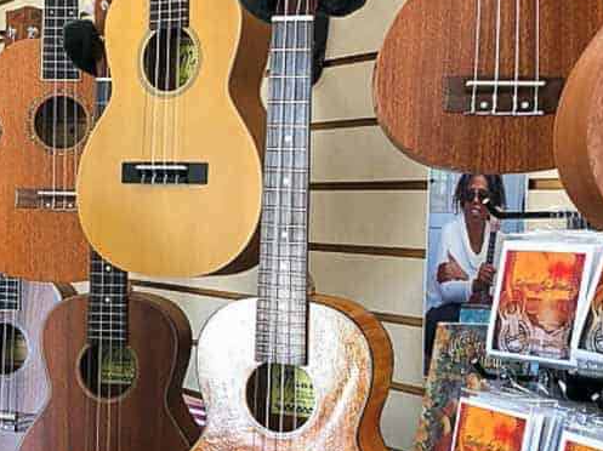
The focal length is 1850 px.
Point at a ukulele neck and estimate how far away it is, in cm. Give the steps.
Pixel: (285, 195)
Endpoints: (280, 363), (295, 16)
Size in the image = √((295 − 280)² + (363 − 16)²) = 347 px
Actual size ≈ 30.7 cm
Distance = focal length × actual size ÷ size in the image = 1850 × 30.7 ÷ 347 = 163.7 cm
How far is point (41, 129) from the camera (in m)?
1.941
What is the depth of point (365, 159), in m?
1.890
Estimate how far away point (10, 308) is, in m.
2.058
